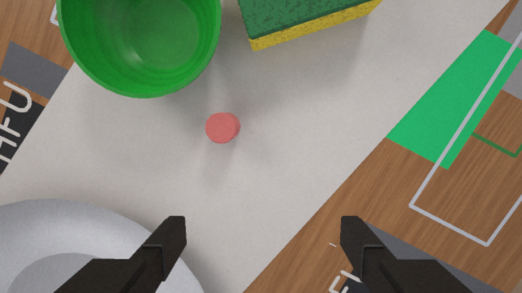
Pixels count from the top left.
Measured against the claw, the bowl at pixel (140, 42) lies left.
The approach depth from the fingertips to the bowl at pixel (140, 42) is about 80 mm.
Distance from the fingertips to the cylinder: 79 mm.
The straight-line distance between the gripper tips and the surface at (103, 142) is 163 mm.
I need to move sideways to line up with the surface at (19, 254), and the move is 216 mm left.
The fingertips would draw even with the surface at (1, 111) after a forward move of 87 mm.
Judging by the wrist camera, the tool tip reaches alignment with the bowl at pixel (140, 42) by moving up.
